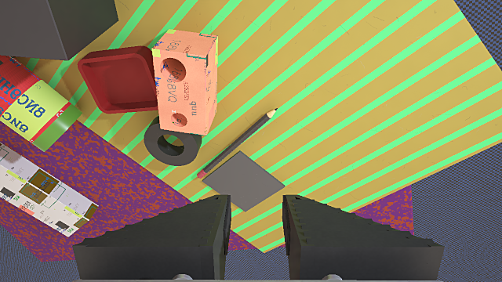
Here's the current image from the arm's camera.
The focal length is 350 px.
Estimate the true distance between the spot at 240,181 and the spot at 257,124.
9.7 cm

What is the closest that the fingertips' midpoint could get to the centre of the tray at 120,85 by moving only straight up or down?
19.0 cm

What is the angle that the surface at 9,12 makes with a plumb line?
90°

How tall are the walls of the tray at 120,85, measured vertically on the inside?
1.5 cm

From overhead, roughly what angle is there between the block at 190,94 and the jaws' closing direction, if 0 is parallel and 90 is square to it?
85°

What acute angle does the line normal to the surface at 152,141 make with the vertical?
0°

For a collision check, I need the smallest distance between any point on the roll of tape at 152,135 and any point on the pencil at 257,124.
2.1 cm

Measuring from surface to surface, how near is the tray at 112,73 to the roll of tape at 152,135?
1.6 cm

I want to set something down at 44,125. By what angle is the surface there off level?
37°

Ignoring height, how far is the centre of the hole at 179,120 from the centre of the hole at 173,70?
5.4 cm

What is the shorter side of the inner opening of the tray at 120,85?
5.7 cm

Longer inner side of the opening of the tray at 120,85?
6.9 cm

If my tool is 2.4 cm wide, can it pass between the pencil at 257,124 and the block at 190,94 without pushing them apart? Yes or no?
yes

